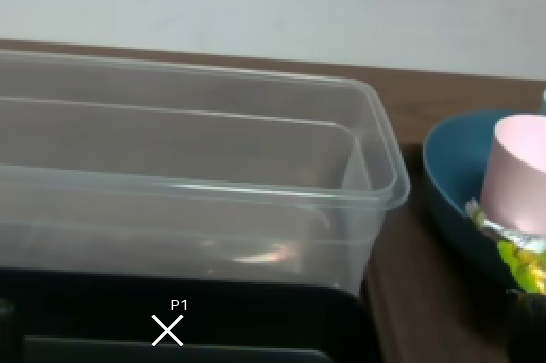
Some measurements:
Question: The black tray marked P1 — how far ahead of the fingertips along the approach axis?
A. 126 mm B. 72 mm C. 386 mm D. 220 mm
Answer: A.

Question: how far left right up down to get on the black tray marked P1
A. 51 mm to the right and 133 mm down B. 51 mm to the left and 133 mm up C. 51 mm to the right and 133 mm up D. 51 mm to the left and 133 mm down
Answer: D.

